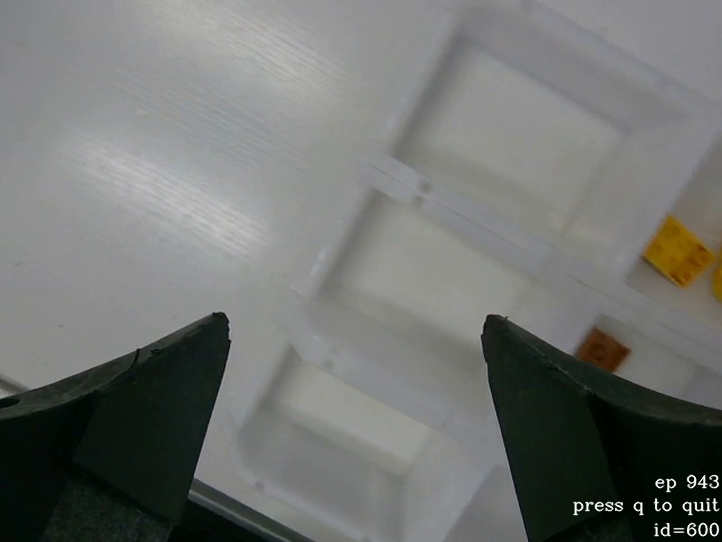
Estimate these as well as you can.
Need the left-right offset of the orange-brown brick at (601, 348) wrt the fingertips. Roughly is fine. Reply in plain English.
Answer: I'd say 18 centimeters right.
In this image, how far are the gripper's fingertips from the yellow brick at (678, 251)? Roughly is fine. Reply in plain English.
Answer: approx 28 centimeters
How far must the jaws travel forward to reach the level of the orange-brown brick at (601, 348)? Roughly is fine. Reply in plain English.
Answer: 9 centimeters.
